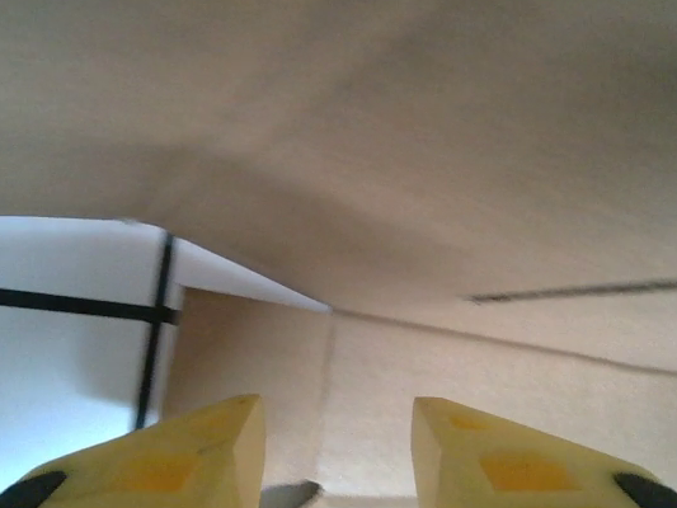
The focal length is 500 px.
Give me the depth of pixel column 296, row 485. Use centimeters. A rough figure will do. approx. 14 cm
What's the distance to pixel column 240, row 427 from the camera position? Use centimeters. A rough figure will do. approx. 8 cm
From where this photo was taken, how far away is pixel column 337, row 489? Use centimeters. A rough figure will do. approx. 15 cm
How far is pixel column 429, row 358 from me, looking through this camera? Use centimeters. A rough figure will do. approx. 17 cm
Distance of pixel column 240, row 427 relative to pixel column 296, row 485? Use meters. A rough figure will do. approx. 0.07 m
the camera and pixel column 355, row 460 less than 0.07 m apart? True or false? false
